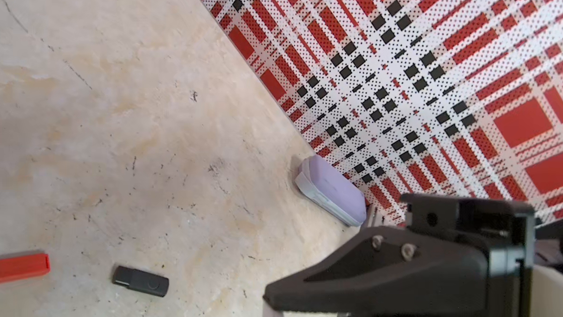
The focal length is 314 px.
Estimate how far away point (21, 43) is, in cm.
34.1
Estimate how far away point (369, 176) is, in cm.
75.8
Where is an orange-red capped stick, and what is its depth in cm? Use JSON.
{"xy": [4, 270], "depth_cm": 24.6}
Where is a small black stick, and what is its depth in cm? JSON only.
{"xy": [141, 282], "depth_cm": 31.3}
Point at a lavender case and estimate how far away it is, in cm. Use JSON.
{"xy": [331, 190], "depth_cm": 58.4}
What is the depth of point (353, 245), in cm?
15.8
